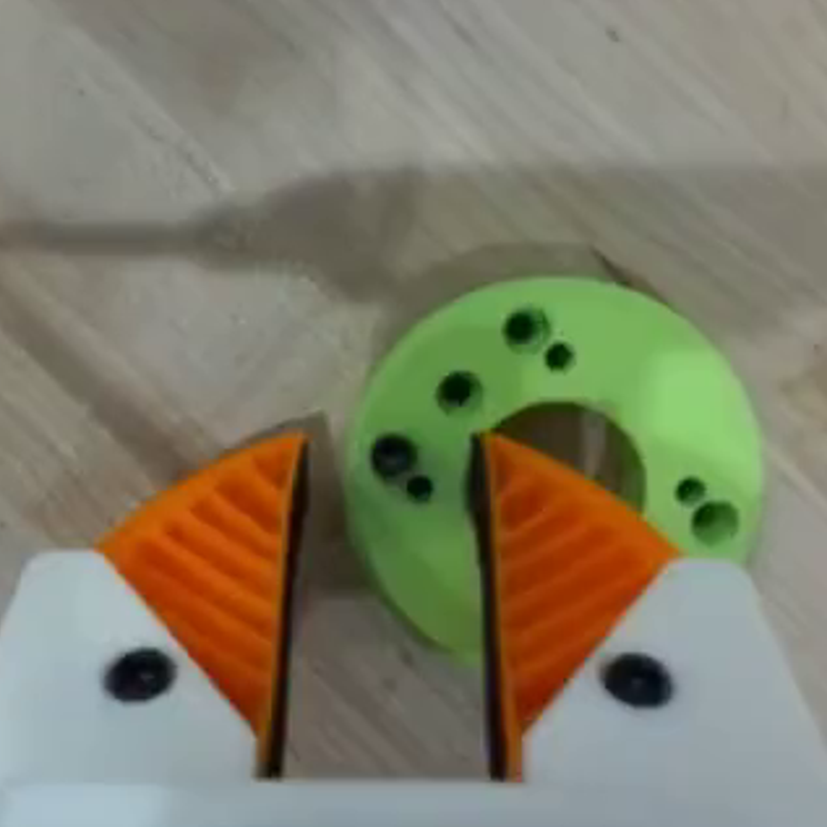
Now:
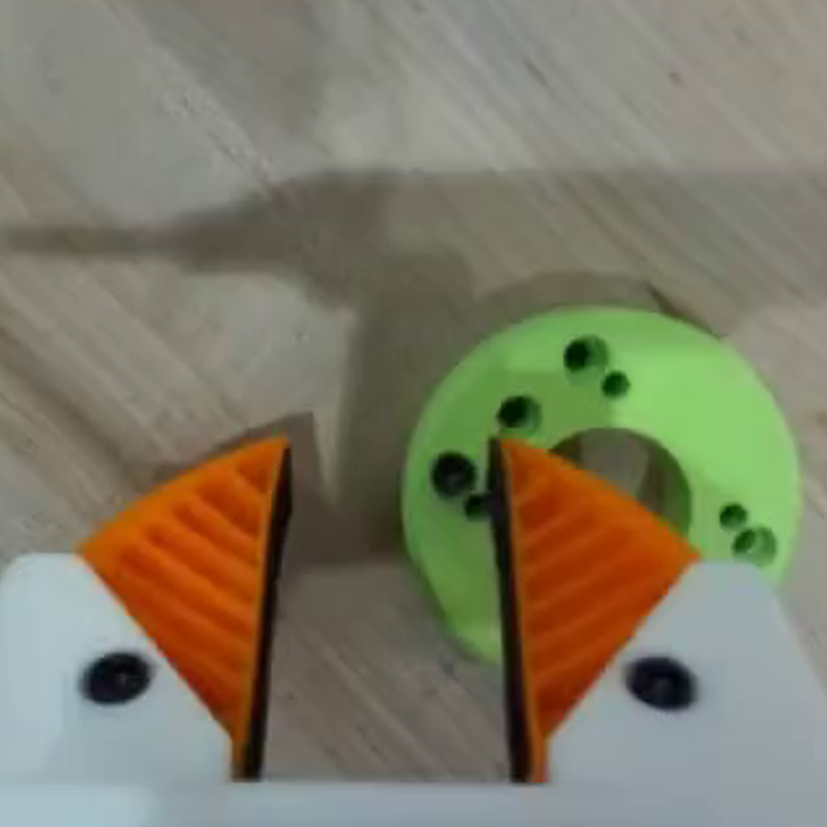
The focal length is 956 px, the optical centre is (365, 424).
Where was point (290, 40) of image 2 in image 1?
[211, 13]
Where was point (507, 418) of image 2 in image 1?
[452, 397]
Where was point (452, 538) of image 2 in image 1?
[395, 522]
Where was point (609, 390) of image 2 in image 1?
[553, 362]
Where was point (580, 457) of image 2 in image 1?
[532, 436]
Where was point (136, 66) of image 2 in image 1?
[54, 47]
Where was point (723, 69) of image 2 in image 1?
[665, 23]
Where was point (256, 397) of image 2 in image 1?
[194, 385]
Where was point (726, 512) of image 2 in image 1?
[683, 486]
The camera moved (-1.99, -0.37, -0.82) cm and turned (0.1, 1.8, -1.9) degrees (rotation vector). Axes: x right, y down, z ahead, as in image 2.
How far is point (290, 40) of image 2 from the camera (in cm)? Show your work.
Same point in image 1: (211, 13)
Lens distortion: small
Corrected for the turn = (211, 13) rotated by (-0.1, -1.8, 1.9) degrees = (194, 7)
Parallax in x = 194 − 290 = -96 px
Pixels from centre = 194 − 365 = -171 px
Depth = (focal length × move right − pixels from centre × move ahead) / parallax = (956 × (-1.99) − (-171) × (-0.82)) / (-96) = (-1902.44 − 140.22) / (-96) = -2042.66 / (-96) = 21.3 cm
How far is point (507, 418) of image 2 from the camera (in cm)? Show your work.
Same point in image 1: (452, 397)
Lens distortion: small
Corrected for the turn = (452, 397) rotated by (-0.1, -1.8, 1.9) degrees = (423, 401)
Parallax in x = 423 − 507 = -84 px
Pixels from centre = 423 − 365 = 58 px
Depth = (focal length × move right − pixels from centre × move ahead) / parallax = (956 × (-1.99) − 58 × (-0.82)) / (-84) = (-1902.44 − (-47.56)) / (-84) = -1854.88 / (-84) = 22.1 cm
